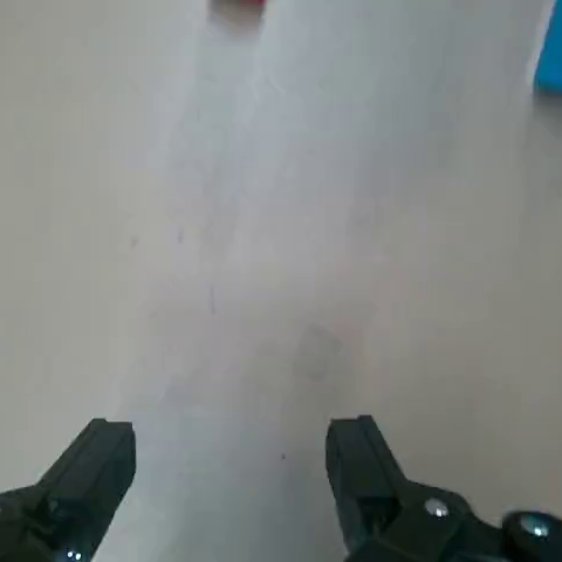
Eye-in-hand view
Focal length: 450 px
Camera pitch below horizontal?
83 deg.
